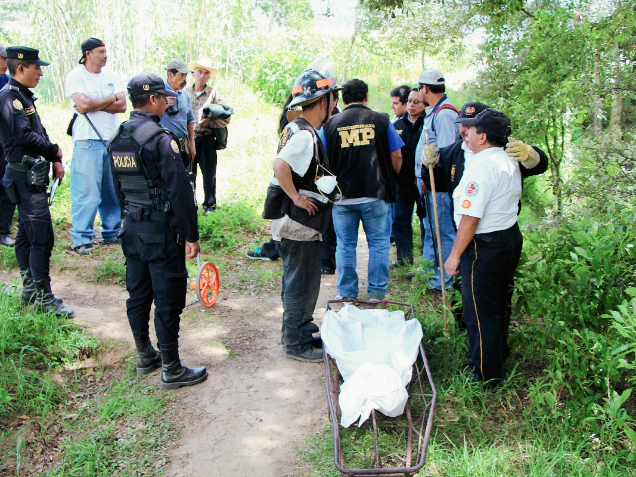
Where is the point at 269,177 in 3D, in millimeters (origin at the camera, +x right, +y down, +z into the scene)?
(-893, -1129, 9198)

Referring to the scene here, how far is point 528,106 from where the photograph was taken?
5.77 m

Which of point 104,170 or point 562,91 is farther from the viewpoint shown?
point 104,170

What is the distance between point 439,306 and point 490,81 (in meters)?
4.04

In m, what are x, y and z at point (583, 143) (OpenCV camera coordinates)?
(2.08, -0.74, 3.95)

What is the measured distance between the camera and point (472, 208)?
2988 millimetres

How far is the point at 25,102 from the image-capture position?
4059 mm

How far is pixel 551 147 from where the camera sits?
7.42 m

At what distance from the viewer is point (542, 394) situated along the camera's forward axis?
9.15 feet

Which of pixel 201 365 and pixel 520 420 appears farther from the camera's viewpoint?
pixel 201 365

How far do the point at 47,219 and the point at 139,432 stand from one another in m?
2.13

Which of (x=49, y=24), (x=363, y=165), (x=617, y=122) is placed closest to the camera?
(x=363, y=165)

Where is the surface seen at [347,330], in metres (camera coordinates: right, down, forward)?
(0.20, 0.63, 3.44)

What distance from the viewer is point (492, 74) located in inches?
263

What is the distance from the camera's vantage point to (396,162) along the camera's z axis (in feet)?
14.6

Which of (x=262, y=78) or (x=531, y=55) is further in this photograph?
(x=262, y=78)

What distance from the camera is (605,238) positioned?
9.90ft

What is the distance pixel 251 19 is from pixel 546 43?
2077 cm

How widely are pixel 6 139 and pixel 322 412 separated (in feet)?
11.0

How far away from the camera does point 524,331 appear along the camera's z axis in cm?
342

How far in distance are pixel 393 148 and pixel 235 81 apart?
38.8 ft

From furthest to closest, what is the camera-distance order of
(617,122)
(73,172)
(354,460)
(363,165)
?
(617,122) → (73,172) → (363,165) → (354,460)

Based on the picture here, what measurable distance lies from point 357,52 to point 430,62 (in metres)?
5.20
